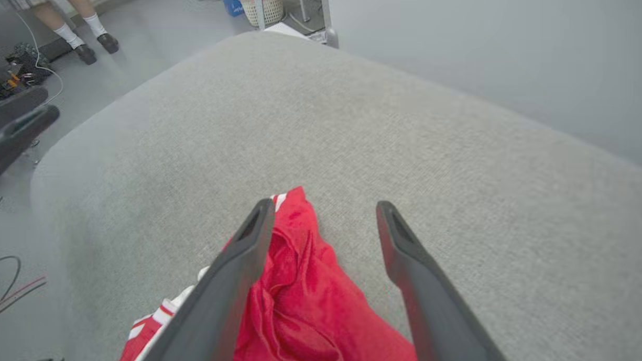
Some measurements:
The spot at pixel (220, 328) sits 6.2cm from the camera.
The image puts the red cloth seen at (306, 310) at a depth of 14.8cm.
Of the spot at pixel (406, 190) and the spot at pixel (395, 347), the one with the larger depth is the spot at pixel (406, 190).
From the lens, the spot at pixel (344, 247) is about 21.0cm away.
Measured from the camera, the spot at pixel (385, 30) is 59.0cm away.
